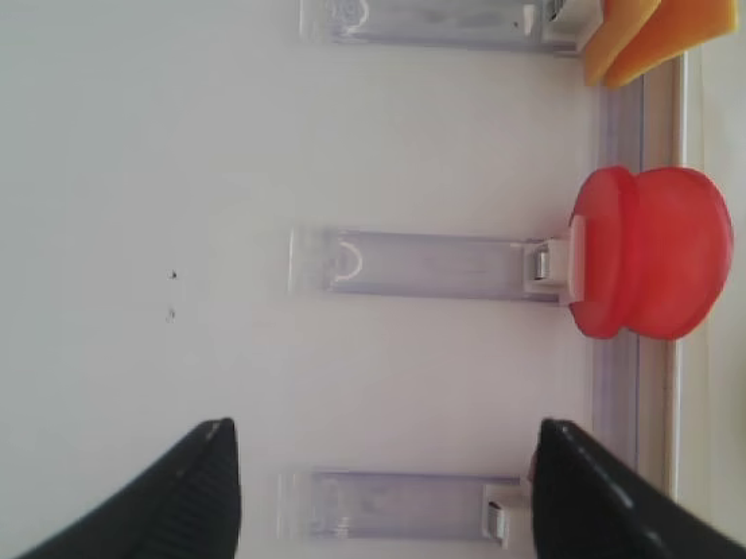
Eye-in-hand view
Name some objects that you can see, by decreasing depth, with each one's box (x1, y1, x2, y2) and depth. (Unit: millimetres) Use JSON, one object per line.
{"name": "clear plastic strip", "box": [291, 229, 559, 303], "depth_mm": 355}
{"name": "clear plastic strip", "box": [279, 470, 520, 541], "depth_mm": 347}
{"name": "red plastic toy", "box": [571, 167, 734, 339], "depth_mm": 294}

